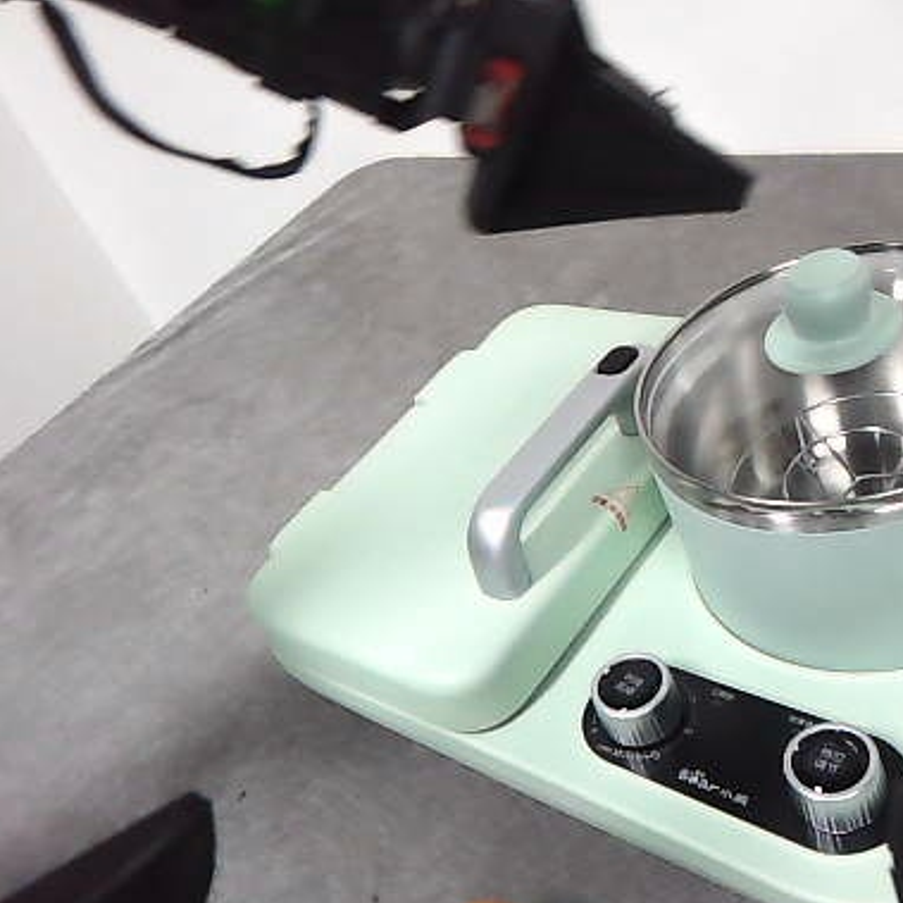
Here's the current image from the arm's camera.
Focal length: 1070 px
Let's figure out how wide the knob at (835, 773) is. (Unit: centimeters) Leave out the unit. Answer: 3.1
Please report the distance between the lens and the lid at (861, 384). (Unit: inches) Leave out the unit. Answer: 15.6
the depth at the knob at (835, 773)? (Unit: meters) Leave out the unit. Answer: 0.368
